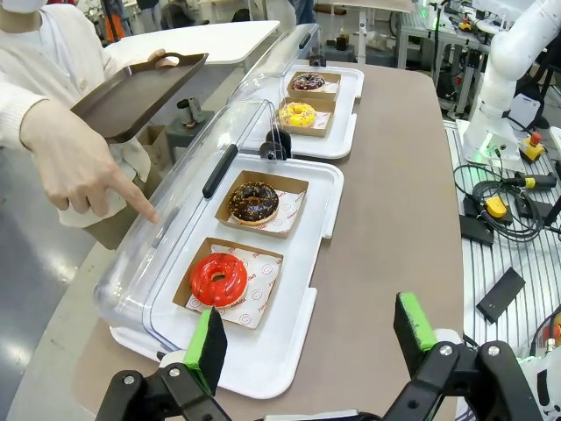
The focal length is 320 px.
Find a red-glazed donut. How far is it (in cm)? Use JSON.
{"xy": [223, 293], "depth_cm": 45.9}
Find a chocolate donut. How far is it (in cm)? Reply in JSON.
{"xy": [254, 202], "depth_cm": 57.7}
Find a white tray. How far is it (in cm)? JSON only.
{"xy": [264, 354], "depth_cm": 42.6}
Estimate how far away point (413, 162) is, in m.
0.66
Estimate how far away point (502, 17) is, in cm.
160.9
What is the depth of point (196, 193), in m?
0.38
